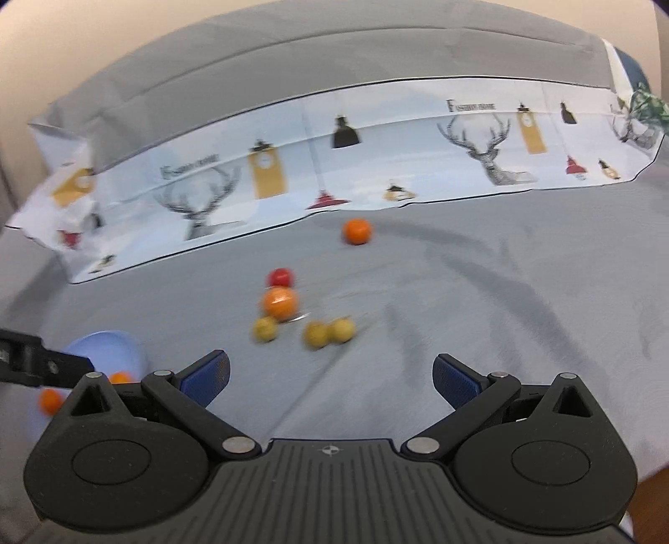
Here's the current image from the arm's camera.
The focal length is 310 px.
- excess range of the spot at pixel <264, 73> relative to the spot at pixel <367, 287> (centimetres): 13.2
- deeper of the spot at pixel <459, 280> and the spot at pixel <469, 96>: spot at pixel <469, 96>
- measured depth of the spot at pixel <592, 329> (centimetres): 25.3
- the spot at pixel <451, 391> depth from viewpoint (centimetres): 11.0
